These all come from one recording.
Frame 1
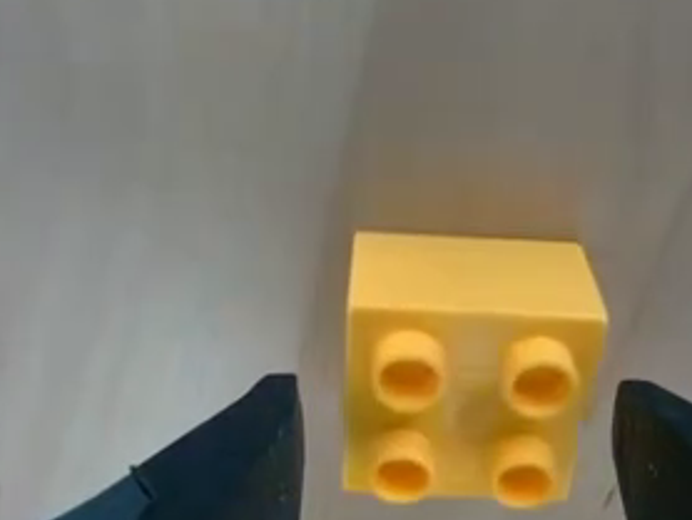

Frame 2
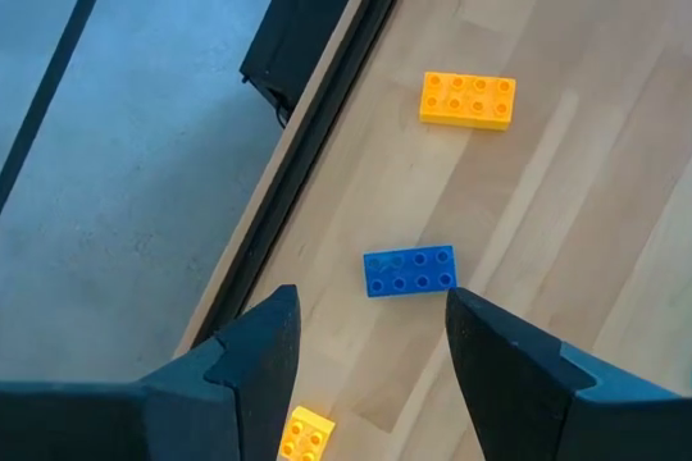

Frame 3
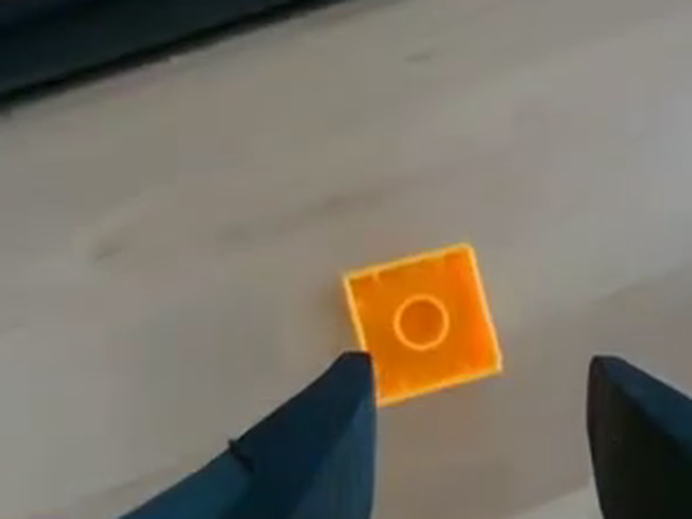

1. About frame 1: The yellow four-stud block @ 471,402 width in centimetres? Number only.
3.1
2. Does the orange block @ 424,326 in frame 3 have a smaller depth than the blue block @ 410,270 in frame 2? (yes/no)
Yes
